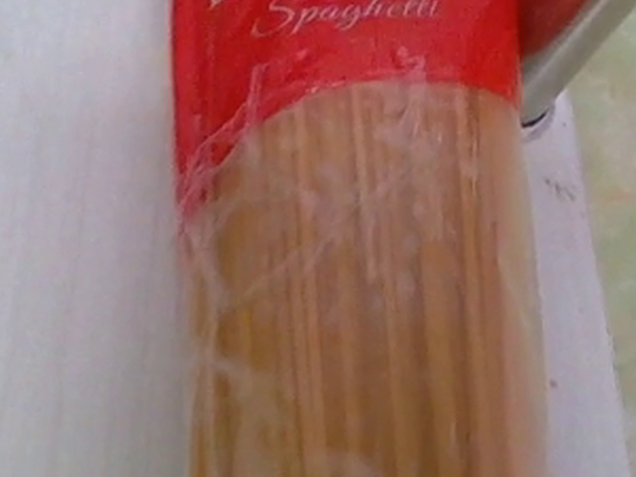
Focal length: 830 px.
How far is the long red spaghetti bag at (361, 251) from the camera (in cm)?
15.7
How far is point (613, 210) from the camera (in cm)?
29.2
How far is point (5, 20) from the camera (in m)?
0.189
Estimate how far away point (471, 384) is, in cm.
13.5
